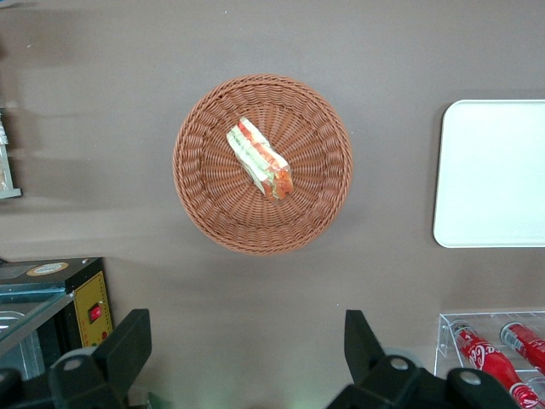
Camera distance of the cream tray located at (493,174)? 23.4 in
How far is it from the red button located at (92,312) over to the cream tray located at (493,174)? 29.7 in
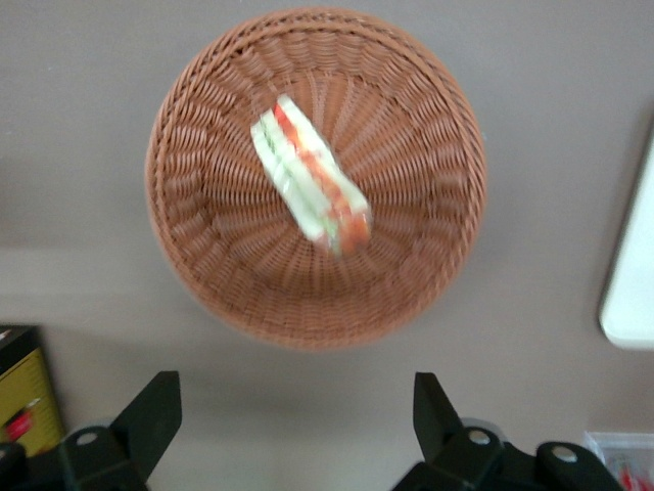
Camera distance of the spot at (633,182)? 15.4 in
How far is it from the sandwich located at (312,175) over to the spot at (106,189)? 9.3 in
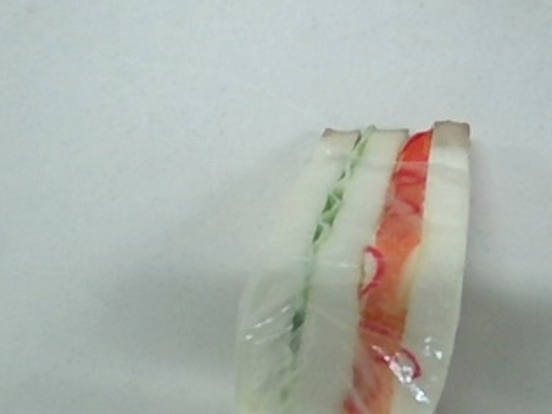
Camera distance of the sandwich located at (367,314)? 5.6 in
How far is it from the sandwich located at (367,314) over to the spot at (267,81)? 4.1 in
